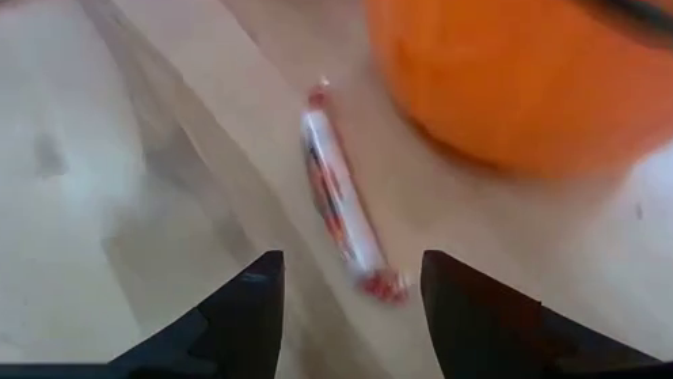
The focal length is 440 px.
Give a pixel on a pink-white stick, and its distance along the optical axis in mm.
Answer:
(345, 209), 149 mm

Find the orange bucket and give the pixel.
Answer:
[569, 52]

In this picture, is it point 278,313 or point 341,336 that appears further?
point 341,336

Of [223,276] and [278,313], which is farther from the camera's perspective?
[223,276]

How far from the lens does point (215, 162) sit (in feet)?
0.533

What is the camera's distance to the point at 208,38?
19.2 centimetres

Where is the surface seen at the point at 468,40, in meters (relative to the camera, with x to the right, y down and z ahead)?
(0.031, -0.035, 0.105)

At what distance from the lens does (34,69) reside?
0.187 m

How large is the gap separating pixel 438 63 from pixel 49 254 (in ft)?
0.456

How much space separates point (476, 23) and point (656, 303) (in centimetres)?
10.1

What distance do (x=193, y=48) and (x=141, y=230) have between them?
8.5 centimetres

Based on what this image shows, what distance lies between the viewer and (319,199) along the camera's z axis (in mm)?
152

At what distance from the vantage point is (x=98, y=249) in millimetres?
147

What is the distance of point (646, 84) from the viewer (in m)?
0.094

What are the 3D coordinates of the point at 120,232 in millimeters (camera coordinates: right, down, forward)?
(-75, 15, 150)

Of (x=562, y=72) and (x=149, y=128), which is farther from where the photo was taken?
(x=149, y=128)

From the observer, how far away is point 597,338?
0.066m

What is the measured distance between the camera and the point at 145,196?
156 millimetres

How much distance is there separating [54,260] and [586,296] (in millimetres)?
171
